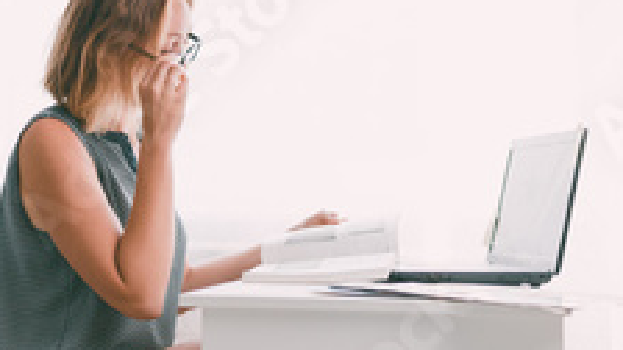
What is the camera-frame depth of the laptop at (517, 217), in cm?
186.6
